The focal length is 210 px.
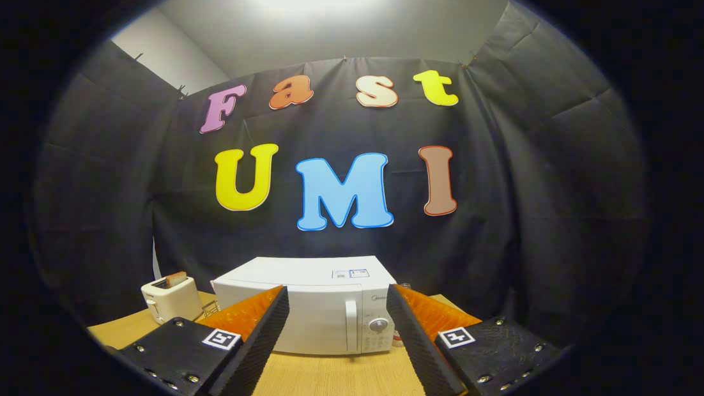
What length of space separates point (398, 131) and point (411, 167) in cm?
18.3

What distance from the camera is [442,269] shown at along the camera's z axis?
712 millimetres

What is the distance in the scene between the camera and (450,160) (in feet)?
2.526

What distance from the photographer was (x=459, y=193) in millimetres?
748

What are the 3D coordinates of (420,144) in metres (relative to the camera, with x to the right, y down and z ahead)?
(0.274, -0.249, 0.786)

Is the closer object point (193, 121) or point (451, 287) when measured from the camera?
point (451, 287)

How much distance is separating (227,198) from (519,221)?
1201mm

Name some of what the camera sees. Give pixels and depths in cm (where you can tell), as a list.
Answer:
- round knob (378, 325): 34.7 cm
- small white toaster (170, 298)
- white microwave (310, 309): 34.8 cm
- wooden table (336, 382)
- wire rack (211, 306)

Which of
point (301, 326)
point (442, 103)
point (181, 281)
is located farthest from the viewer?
point (442, 103)

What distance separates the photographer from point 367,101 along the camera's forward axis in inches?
33.00

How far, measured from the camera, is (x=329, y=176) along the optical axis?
772mm

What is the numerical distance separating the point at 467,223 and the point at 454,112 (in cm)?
57.8

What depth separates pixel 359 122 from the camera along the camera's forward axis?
814mm

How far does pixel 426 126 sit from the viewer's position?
801 millimetres

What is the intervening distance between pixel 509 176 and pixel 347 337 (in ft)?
2.815

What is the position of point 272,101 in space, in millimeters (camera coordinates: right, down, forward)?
(-380, -549, 871)

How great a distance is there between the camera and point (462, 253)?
71.4 centimetres

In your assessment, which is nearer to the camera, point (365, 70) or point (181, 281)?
point (181, 281)
